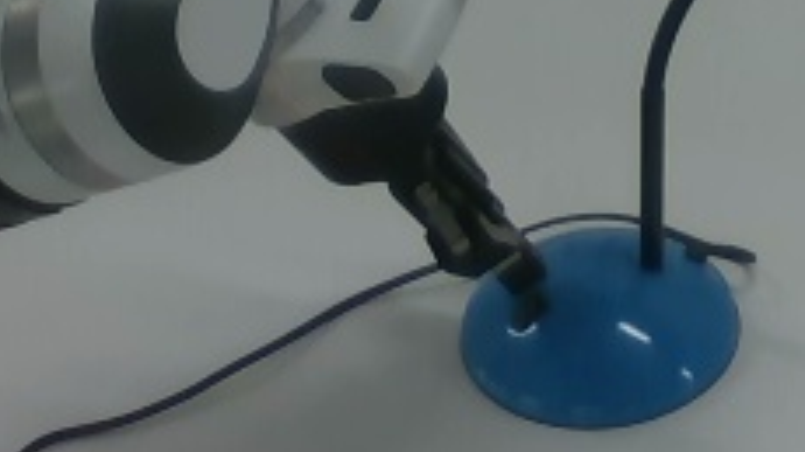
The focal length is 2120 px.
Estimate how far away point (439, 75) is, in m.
0.967
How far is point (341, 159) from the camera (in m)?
0.947
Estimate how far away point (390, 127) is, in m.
0.940
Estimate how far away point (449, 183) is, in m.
0.966
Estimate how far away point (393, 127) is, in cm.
94.1
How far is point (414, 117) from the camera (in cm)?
94.6
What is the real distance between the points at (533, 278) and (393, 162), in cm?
12.6
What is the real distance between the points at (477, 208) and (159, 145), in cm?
24.0
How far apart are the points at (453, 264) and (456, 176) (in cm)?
4.7
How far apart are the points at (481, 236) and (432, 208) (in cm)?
2.7
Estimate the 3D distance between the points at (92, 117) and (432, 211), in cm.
21.8
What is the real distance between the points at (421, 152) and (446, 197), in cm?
2.6
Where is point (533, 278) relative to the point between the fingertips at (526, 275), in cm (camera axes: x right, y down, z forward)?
0.2, 0.0, -1.8
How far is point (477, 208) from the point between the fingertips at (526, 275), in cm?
7.0
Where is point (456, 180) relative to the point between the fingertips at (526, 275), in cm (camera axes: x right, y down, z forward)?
-3.6, -5.1, -6.9
